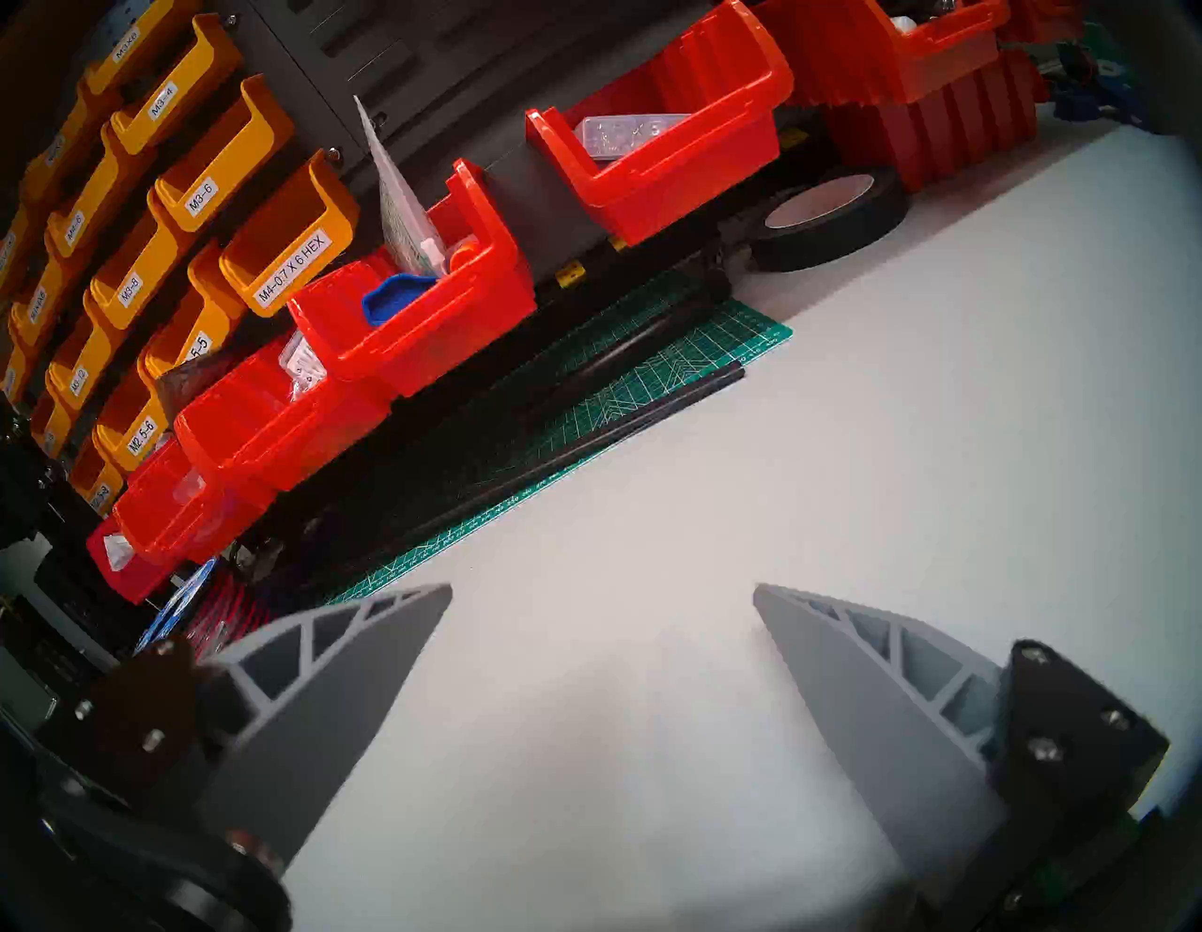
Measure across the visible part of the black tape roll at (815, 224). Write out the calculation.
Real size ~ 10.5 cm
Edges: (751, 248), (903, 188)
Apparent size = sqrt((903 - 751)**2 + (248 - 188)**2) = 163 px
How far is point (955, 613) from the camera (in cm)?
10.2
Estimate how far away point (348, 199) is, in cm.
28.2
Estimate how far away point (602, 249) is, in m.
0.424
